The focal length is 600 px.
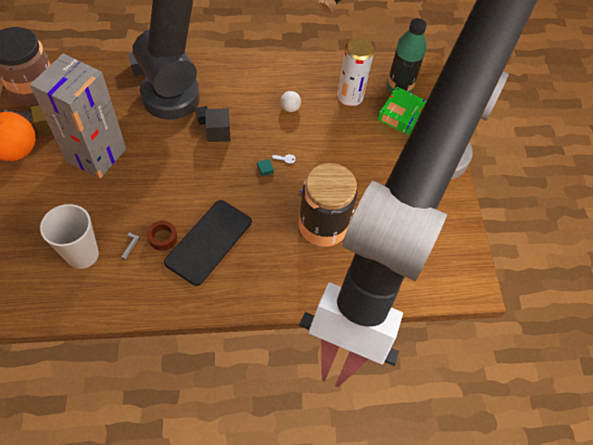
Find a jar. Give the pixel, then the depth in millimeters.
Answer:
(327,204), 911 millimeters

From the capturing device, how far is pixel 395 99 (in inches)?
45.84

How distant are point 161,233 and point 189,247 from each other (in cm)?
5.8

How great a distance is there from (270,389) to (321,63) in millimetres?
1004

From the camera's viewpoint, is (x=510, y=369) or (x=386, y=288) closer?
(x=386, y=288)

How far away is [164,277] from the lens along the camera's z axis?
3.227 feet

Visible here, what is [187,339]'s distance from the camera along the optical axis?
1854mm

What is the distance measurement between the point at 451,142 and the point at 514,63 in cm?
213.2

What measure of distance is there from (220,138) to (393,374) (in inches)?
41.17

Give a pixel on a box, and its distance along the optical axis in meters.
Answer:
[401,110], 1.151 meters

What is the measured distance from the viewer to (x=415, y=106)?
3.803ft

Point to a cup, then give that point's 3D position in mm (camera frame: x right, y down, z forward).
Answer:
(69,230), at (-360, 13, 970)

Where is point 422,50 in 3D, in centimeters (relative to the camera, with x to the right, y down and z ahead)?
(23.4, -32.1, 110.7)

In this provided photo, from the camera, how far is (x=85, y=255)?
37.28 inches

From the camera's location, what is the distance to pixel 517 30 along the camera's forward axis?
0.648m

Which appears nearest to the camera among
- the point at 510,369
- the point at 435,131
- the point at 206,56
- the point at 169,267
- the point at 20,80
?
the point at 435,131

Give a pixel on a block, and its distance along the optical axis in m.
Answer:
(217, 125), 1.089 m

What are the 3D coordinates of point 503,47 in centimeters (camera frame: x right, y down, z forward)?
(22.5, -19.0, 64.0)

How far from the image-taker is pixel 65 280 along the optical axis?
972mm

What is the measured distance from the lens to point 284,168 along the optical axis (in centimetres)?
110.3

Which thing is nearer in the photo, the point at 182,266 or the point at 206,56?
the point at 182,266
